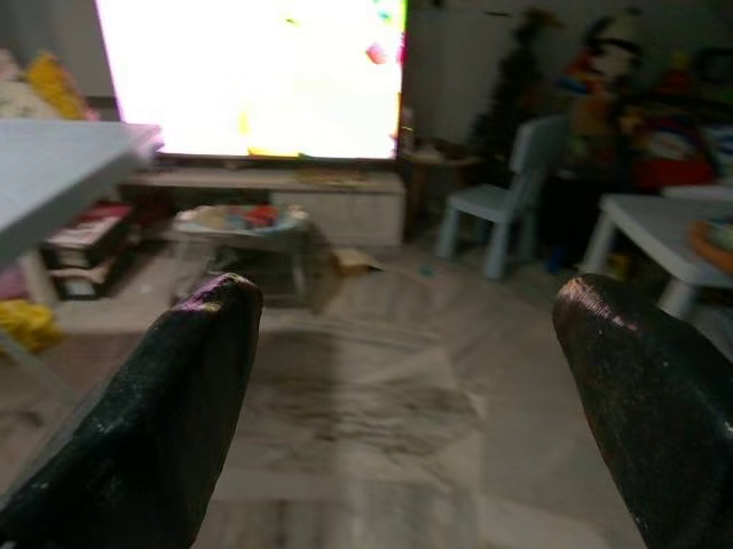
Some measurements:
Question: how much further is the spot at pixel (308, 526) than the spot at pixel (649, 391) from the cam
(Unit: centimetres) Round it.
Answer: 88 cm

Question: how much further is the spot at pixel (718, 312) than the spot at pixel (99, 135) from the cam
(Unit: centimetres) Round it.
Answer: 14 cm

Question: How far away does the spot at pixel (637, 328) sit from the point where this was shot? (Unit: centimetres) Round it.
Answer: 8 cm

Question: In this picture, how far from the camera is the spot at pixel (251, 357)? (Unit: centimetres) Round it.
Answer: 10 cm

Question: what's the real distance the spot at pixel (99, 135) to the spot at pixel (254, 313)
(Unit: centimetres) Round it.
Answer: 99 cm

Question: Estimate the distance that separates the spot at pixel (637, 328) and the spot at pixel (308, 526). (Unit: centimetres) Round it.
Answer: 103 cm

